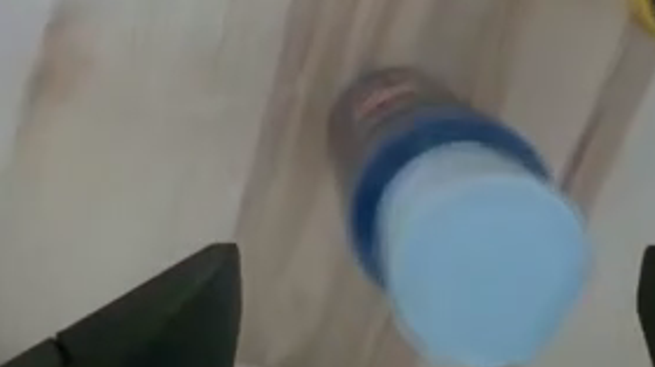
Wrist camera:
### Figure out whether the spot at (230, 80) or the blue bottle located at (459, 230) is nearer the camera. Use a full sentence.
When the blue bottle located at (459, 230) and the spot at (230, 80) are compared by distance to the camera, the closer is the blue bottle located at (459, 230).

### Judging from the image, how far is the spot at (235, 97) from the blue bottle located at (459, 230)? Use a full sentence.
Taking depth into account, the spot at (235, 97) and the blue bottle located at (459, 230) are 4.1 inches apart.

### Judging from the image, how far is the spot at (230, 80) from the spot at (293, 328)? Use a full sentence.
Going straight from the spot at (230, 80) to the spot at (293, 328) covers 2.6 inches.

